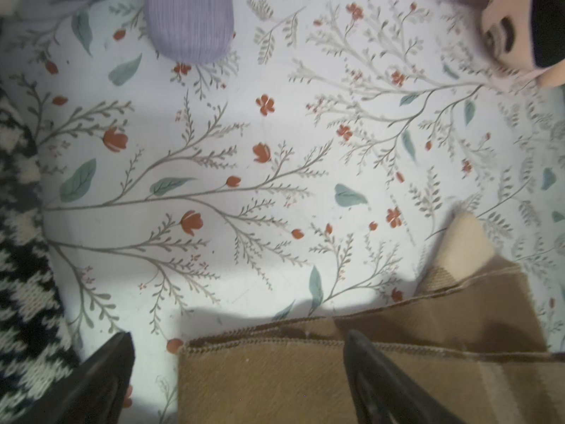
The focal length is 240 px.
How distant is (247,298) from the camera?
0.515ft

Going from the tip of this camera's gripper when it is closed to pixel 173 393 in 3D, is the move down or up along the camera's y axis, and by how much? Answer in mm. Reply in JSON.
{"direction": "down", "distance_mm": 50}

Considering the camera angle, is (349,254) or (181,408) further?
(349,254)

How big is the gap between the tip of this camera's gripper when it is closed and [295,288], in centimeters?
8.0

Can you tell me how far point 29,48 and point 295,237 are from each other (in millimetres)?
216

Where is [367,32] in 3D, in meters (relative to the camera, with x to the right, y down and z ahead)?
(0.077, -0.157, 0.236)

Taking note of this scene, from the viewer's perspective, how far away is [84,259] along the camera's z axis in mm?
125

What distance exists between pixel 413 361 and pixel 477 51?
0.971 feet

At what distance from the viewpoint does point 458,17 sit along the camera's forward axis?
28.2 cm

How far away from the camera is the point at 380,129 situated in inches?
8.72

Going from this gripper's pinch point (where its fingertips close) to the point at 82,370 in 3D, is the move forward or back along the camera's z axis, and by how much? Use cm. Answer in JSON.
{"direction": "back", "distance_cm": 3.1}

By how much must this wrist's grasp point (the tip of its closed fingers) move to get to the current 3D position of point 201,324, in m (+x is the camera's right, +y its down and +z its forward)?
(-0.036, 0.017, 0.049)

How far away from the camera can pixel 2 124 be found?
102 mm

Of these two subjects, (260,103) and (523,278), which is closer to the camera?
(260,103)

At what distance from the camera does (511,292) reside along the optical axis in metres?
0.236

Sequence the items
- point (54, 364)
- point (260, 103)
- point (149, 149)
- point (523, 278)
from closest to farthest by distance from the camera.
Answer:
point (54, 364) < point (149, 149) < point (260, 103) < point (523, 278)

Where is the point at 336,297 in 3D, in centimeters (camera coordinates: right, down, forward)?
(3.7, 5.8, 18.1)

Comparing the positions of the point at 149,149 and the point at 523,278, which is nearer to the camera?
the point at 149,149

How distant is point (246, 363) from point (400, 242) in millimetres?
147

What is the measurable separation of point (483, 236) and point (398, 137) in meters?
0.111

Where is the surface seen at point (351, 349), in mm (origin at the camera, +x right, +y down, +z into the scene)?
(25, 49, 96)

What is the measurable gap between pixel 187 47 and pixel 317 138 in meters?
0.112

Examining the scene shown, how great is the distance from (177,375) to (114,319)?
0.159 ft

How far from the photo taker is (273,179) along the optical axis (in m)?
0.178

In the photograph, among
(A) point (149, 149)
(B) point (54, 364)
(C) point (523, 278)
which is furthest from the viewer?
(C) point (523, 278)

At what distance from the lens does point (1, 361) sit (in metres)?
0.090

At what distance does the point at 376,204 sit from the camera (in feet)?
0.679
